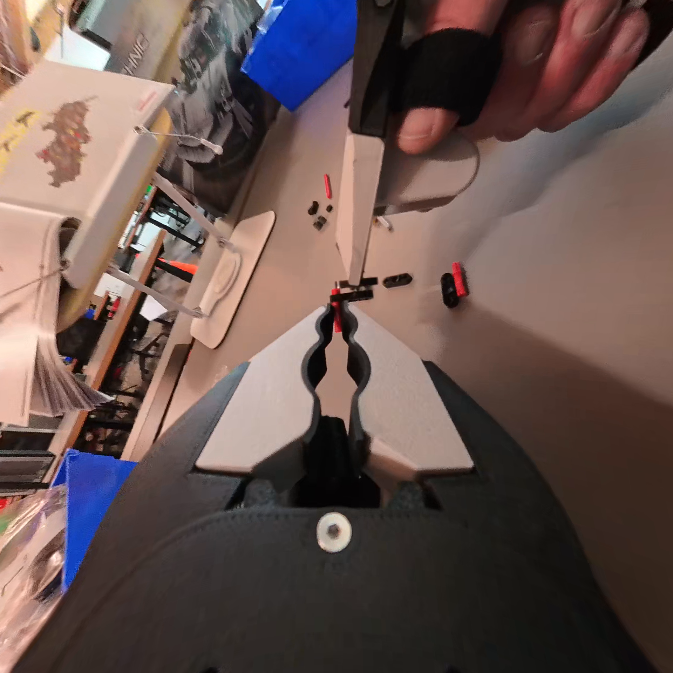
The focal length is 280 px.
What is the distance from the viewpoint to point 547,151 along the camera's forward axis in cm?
16.2

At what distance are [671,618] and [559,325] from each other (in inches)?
3.96

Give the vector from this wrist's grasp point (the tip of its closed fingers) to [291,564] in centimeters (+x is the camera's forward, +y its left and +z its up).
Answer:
(-10.6, 0.7, -5.2)

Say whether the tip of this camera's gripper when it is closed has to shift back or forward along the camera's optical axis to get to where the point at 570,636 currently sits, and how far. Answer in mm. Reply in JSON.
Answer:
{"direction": "back", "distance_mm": 113}

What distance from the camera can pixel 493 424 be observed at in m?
0.07

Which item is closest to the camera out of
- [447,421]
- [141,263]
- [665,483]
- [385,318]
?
[447,421]

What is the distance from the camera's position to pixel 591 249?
0.13 m

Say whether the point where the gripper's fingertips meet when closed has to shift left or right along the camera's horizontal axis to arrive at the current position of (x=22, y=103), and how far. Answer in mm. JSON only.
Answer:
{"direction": "left", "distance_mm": 408}

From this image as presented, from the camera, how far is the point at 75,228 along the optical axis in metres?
0.30

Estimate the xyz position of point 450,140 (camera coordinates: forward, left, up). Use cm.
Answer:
(12.1, -4.9, 8.4)

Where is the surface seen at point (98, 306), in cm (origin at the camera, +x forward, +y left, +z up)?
(333.6, 281.4, 35.4)

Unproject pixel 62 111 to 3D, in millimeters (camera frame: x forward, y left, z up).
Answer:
(361, 351, 287)

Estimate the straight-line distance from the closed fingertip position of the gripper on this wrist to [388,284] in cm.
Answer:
7.2

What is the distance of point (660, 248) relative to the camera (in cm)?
11.5

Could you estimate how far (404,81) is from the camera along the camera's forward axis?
0.347ft

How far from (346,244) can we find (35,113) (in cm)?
50.9

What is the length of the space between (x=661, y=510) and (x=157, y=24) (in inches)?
32.16

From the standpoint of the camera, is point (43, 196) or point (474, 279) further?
point (43, 196)

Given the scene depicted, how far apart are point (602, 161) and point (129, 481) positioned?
228 millimetres

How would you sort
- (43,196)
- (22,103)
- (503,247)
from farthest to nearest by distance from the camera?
(22,103) → (43,196) → (503,247)

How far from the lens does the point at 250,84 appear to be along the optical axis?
1.912 ft

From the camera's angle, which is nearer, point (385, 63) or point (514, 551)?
point (514, 551)

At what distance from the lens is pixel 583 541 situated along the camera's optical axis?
10.2 cm

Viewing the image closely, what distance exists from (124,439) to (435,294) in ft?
13.81

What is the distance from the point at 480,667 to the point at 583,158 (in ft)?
0.68

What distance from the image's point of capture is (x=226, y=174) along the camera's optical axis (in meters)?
0.61

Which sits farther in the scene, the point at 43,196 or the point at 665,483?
the point at 43,196
